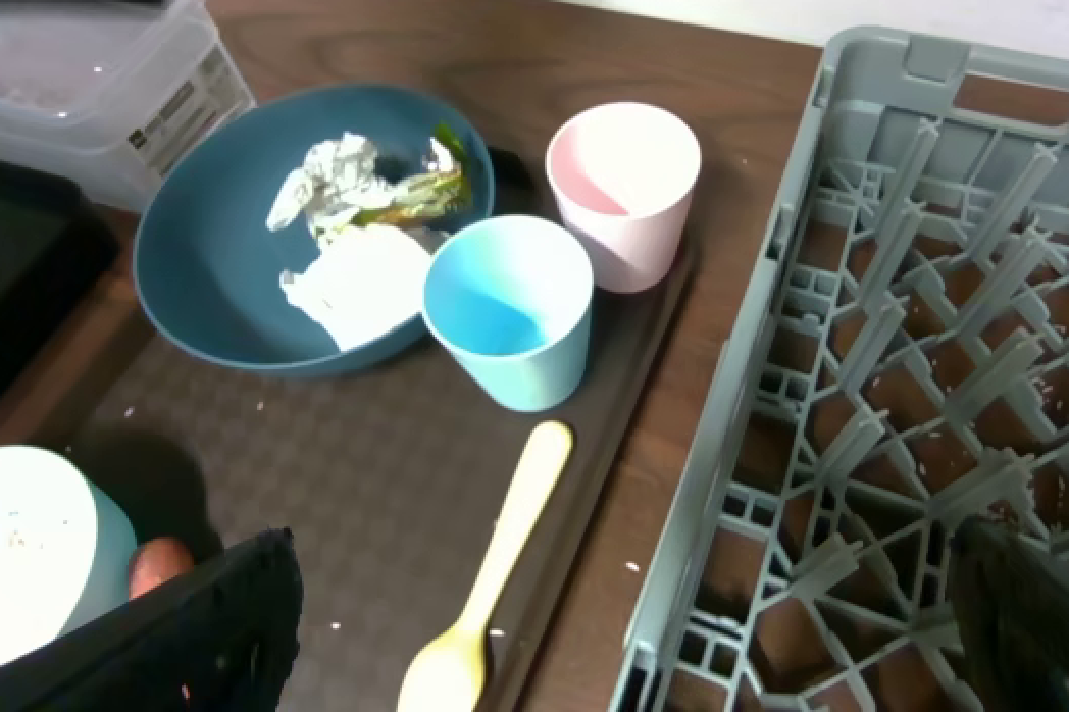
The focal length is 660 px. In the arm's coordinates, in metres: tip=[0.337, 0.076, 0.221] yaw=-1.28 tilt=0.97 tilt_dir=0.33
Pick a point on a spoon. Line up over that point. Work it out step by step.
Spoon: pixel (443, 682)
Going straight down, the gripper lands at: (637, 666)
Gap right in the picture: about -0.086 m
Gap up in the picture: about 0.001 m
Picture right, in the arm's axes = (cos(yaw), sin(yaw)) = (cos(-1.28), sin(-1.28)) = (0.287, -0.958)
Picture up, in the arm's axes = (-sin(yaw), cos(yaw)) = (0.958, 0.287)
Move = gap right * picture right + gap up * picture up = -0.086 * (0.287, -0.958) + 0.001 * (0.958, 0.287) = (-0.024, 0.083) m
New position = tip + move = (0.337, 0.076) + (-0.024, 0.083) = (0.313, 0.159) m
Distance to move = sqrt((-0.024)^2 + 0.083^2) = 0.086 m
Lined up before the move (within 0.02 m)? 0.086 >= 0.02, so no
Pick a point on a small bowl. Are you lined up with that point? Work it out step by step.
Small bowl: pixel (213, 260)
Going straight down, the gripper lands at: (637, 666)
Gap right in the picture: about -0.253 m
Gap up in the picture: about 0.224 m
Picture right, in the arm's axes = (cos(yaw), sin(yaw)) = (cos(-1.28), sin(-1.28)) = (0.287, -0.958)
Picture up, in the arm's axes = (-sin(yaw), cos(yaw)) = (0.958, 0.287)
Move = gap right * picture right + gap up * picture up = -0.253 * (0.287, -0.958) + 0.224 * (0.958, 0.287) = (0.142, 0.307) m
New position = tip + move = (0.337, 0.076) + (0.142, 0.307) = (0.479, 0.383) m
Distance to move = sqrt(0.142^2 + 0.307^2) = 0.338 m
Lined up (within 0.02 m)? 0.338 >= 0.02, so no
